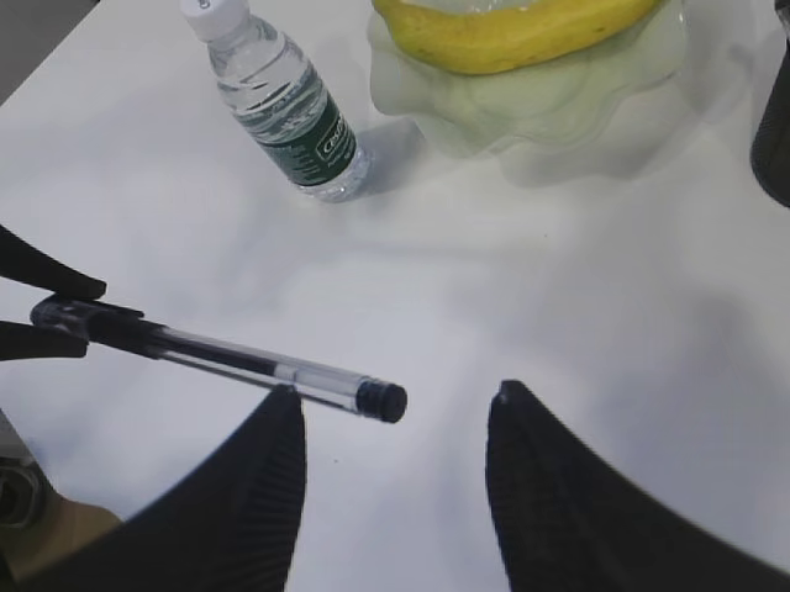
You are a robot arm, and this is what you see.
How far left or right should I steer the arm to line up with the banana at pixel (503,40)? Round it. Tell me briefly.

From here, 9cm to the right.

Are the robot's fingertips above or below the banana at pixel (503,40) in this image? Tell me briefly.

The robot's fingertips appear below the banana at pixel (503,40) in the image.

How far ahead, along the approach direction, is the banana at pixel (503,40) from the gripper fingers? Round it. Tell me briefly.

36cm forward.

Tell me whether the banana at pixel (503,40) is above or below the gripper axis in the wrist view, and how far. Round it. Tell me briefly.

A correction of 4cm up.

